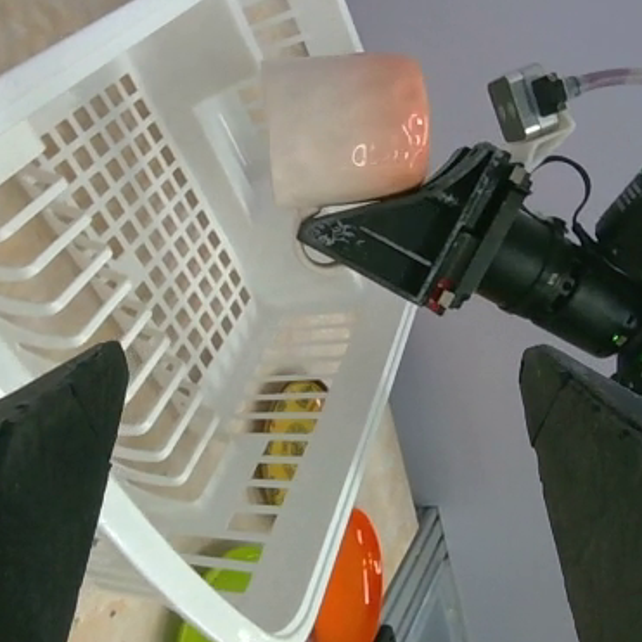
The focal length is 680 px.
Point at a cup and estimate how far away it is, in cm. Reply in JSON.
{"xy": [348, 116], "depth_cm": 36.2}
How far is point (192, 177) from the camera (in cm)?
55.4
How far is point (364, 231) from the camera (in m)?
0.391
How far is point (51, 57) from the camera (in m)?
0.266
